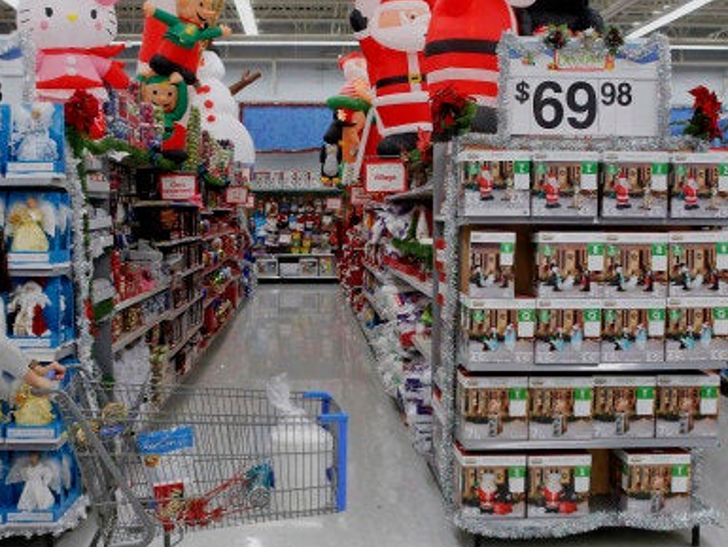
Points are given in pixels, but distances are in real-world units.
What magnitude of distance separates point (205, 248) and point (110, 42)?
12.8 feet

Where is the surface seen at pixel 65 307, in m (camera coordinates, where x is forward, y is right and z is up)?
(3.74, -1.42, -0.16)

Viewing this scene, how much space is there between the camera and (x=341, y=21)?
18528mm

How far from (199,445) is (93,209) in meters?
2.02

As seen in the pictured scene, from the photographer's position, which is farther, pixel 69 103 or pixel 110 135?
pixel 110 135

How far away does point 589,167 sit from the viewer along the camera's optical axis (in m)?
3.77

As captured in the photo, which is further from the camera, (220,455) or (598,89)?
(598,89)

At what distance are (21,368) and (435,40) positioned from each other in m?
3.86

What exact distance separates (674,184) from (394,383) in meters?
3.25

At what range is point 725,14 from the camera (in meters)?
18.1

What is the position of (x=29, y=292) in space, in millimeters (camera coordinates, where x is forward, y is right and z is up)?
(3620, -1543, -87)

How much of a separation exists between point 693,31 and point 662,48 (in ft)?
61.0

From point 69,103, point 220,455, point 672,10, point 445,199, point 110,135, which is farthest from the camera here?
point 672,10

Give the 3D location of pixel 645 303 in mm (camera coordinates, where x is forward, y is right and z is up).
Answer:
(3813, 1311, -142)

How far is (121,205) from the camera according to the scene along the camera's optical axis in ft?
20.0

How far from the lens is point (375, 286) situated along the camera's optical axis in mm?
9534

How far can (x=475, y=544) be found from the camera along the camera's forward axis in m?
3.91

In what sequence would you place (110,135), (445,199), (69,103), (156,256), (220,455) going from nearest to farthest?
(220,455), (69,103), (445,199), (110,135), (156,256)

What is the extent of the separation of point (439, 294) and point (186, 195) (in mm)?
3089

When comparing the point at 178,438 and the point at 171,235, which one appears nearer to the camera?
the point at 178,438

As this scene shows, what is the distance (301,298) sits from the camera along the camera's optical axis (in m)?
15.9

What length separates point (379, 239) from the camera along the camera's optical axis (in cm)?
808

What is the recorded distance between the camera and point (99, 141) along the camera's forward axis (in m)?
4.35
